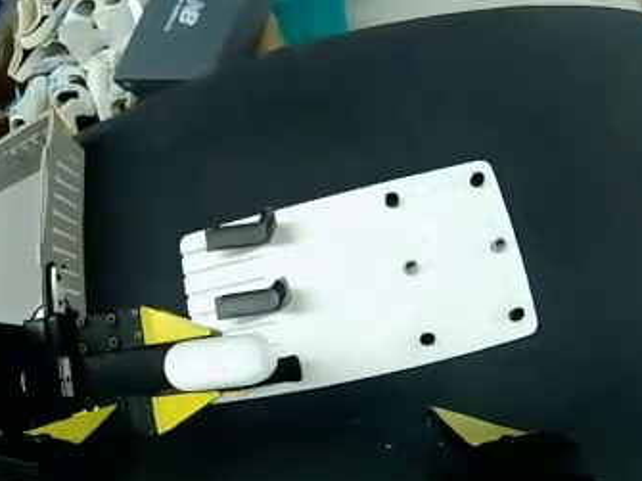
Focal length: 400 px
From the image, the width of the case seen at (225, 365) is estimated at 0.9 inches.
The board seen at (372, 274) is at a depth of 13.0 inches.
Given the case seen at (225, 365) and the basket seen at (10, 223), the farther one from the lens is the basket.
